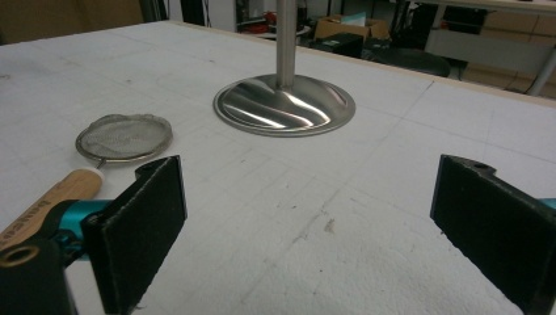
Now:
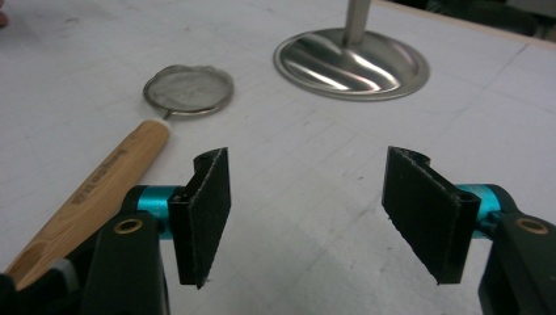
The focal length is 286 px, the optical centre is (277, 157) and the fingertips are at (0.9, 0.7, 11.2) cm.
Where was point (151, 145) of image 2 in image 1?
[79, 193]
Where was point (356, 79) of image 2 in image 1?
[290, 117]
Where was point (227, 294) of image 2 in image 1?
out of view
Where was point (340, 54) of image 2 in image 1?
[275, 96]
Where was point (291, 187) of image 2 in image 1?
[227, 222]
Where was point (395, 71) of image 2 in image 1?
[326, 108]
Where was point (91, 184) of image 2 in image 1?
[2, 240]
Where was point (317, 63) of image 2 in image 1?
[255, 105]
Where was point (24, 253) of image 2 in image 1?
out of view
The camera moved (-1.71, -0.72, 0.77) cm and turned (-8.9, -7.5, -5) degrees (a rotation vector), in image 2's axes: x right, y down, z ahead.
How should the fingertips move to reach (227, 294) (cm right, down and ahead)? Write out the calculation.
Same point in image 1: out of view, so can't triangulate
Depth ≈ 12.0 cm
Right of the camera = (x - centre x) × depth / focal length = (227 - 277) × 12.0 / 286 = -2.1 cm
Down from the camera = (y - centre y) × depth / focal length = (294 - 157) × 12.0 / 286 = 5.7 cm
From the fingertips = (right, down, depth) - fingertips = (-2.1, 5.7, 12.0) - (0.9, 0.7, 11.2) = (-3.0, 5.0, 0.8) cm
Between the fingers? no
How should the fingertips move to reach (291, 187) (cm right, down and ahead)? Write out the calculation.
Same point in image 1: (227, 222)
Lens distortion: small
Corrected for the turn = (227, 222) rotated by (8.9, 7.5, 5) degrees = (262, 173)
Shift in x = 262 - 291 = -29 px
Pixels from centre = 262 - 277 = -15 px
Depth = (focal length × move right - pixels from centre × move ahead) / shift = (286 × (-1.71) - (-15) × 0.77) / (-29) = (-489.06 - (-11.55)) / (-29) = -477.51 / (-29) = 16.5 cm
Right of the camera = (x - centre x) × depth / focal length = (291 - 277) × 16.5 / 286 = 0.8 cm
Down from the camera = (y - centre y) × depth / focal length = (187 - 157) × 16.5 / 286 = 1.7 cm
From the fingertips = (right, down, depth) - fingertips = (0.8, 1.7, 16.5) - (0.9, 0.7, 11.2) = (-0.1, 1.0, 5.3) cm
Between the fingers? no
